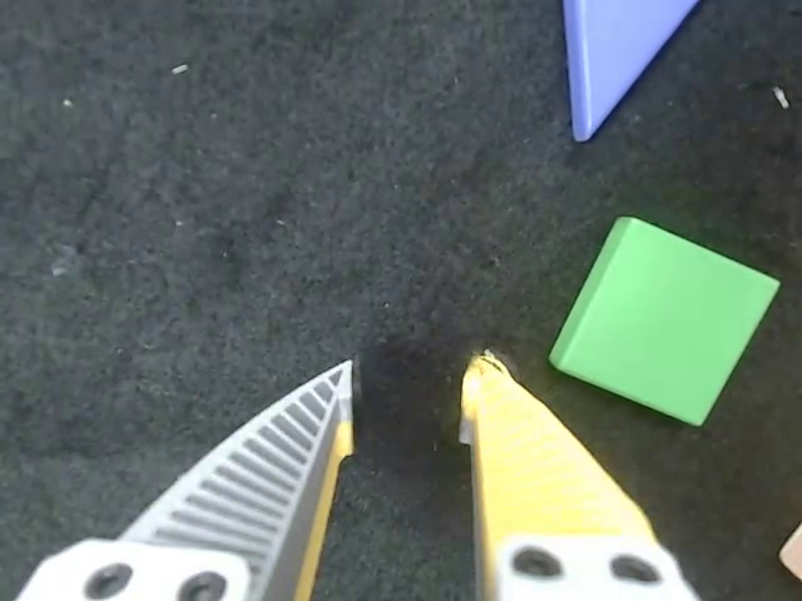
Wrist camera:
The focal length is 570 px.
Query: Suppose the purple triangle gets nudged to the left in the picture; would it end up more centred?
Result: yes
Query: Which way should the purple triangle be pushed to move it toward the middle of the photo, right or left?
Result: left
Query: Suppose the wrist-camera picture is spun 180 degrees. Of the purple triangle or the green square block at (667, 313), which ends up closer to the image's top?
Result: the green square block
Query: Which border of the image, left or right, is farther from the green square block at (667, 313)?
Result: left
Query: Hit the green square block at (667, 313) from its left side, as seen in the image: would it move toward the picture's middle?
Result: no
